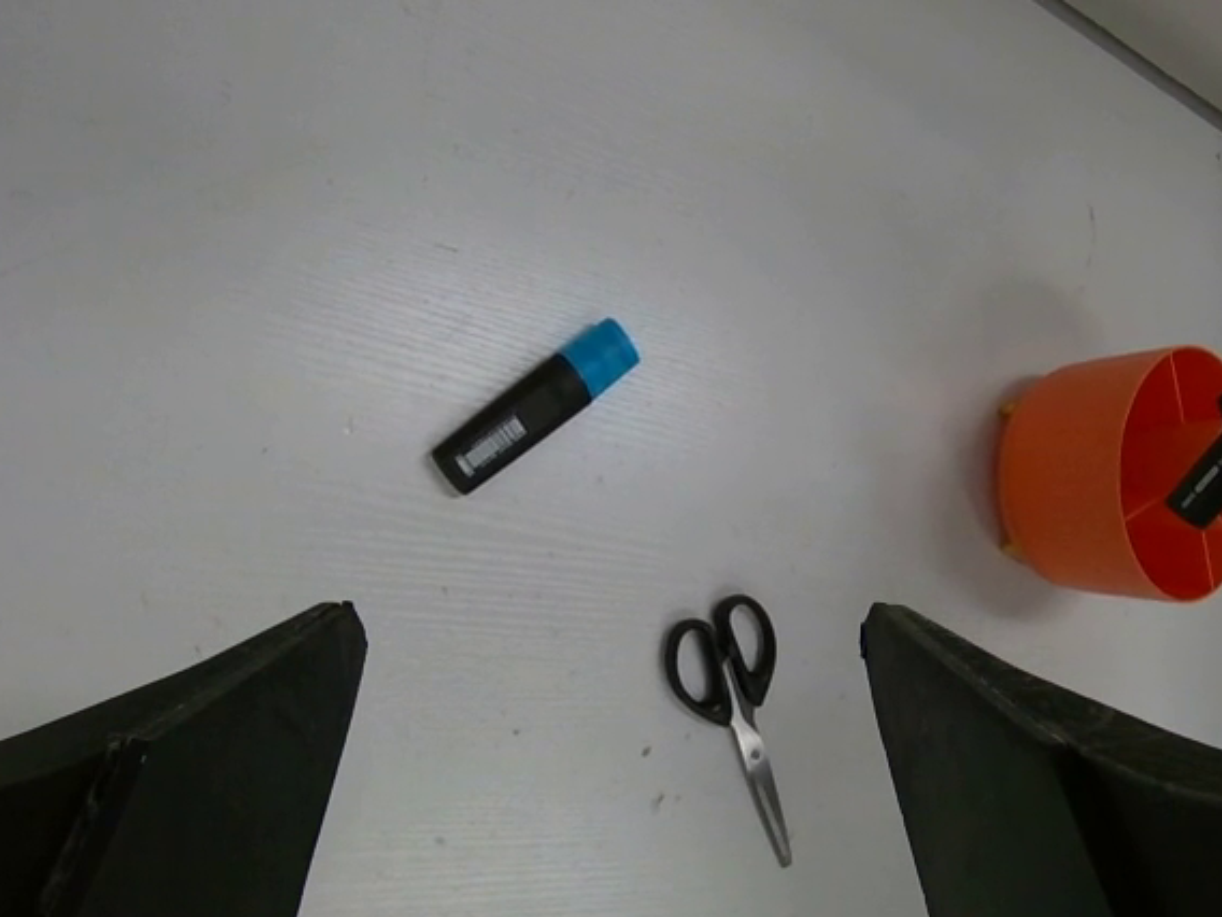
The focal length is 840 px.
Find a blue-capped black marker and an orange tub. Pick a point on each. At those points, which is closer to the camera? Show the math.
Blue-capped black marker: pixel (575, 377), depth: about 37.6 cm
Orange tub: pixel (1104, 435), depth: about 45.4 cm
Compare the depths: 37.6 < 45.4
Closer: blue-capped black marker
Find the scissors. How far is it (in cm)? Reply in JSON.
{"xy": [736, 683], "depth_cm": 43.8}
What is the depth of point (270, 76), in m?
0.33
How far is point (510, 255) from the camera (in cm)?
37.6
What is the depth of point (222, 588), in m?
0.32
